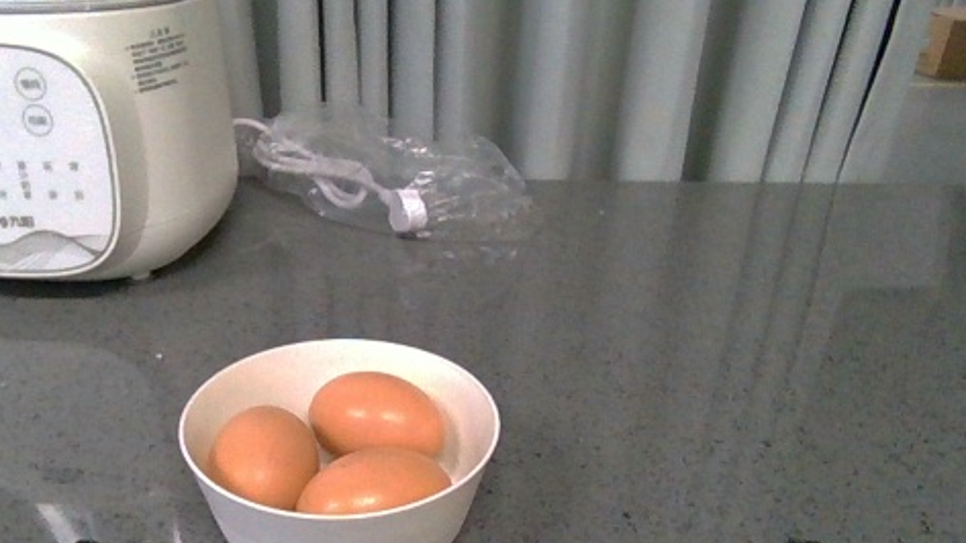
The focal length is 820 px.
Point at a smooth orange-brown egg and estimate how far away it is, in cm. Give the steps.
Pixel: (358, 411)
Opposite edges: (309, 412), (442, 415)
Apparent size = √((442 − 309)² + (415 − 412)²) = 133 px
Physical size ≈ 5.5 cm
Depth = focal length × physical size ÷ apparent size = 820 × 5.5 ÷ 133 = 33.9 cm
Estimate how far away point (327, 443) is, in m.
0.333
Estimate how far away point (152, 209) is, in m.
0.489
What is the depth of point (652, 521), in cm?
32.3
